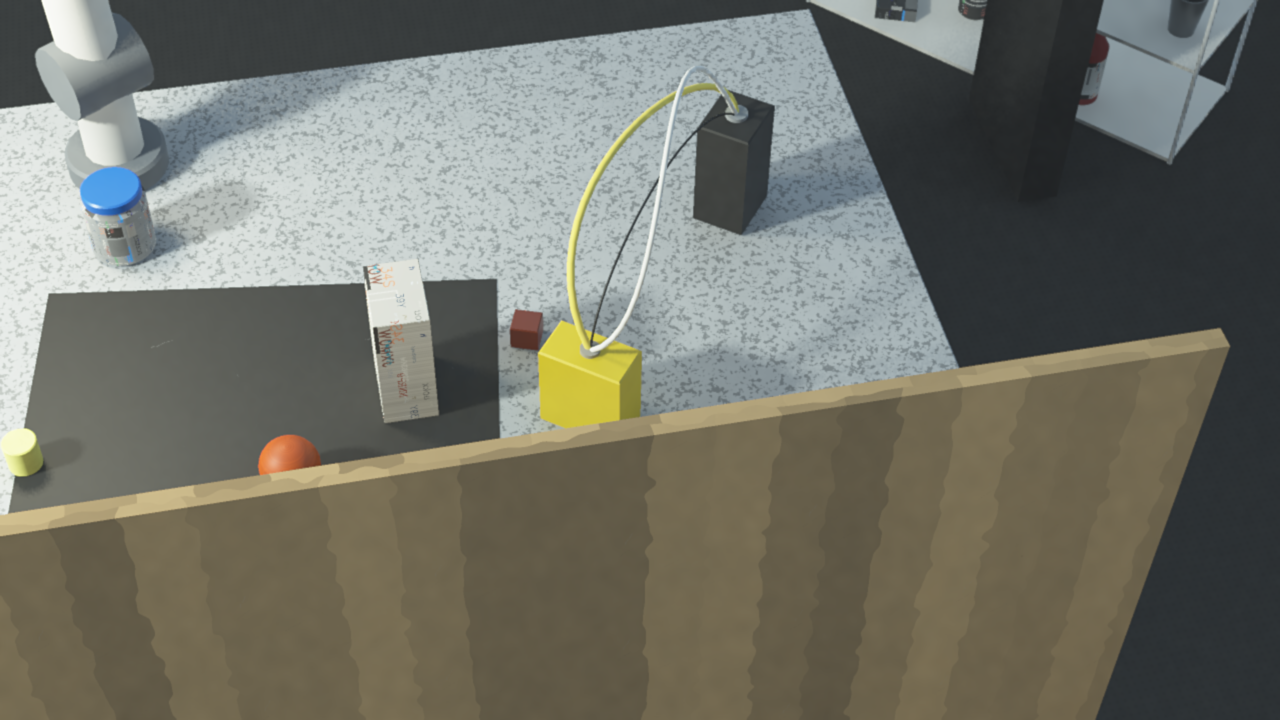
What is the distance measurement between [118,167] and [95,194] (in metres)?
0.050

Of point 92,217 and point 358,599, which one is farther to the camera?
point 92,217

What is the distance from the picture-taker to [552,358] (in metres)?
2.158

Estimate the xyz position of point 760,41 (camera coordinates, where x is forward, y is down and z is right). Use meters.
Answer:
(2.688, -0.430, 0.163)

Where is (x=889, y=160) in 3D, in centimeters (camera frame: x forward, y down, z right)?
(376.1, -37.7, 47.2)

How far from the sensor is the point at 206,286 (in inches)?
93.48

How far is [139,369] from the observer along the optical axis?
2286 millimetres

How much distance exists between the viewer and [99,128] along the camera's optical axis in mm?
2412

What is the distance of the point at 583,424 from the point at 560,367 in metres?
0.087

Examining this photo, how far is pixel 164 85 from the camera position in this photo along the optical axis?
386.8 cm

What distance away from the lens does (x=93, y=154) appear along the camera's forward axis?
2.450 m

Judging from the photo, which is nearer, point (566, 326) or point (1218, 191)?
point (566, 326)

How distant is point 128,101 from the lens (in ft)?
7.910

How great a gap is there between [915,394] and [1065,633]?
17.76 inches

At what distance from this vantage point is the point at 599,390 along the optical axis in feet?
7.080

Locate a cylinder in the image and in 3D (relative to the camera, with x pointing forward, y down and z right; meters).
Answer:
[22, 452], at (2.154, 0.100, -0.669)

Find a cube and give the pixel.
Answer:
[526, 329]

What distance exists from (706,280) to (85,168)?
0.779 metres

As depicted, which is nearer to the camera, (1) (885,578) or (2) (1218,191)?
(1) (885,578)
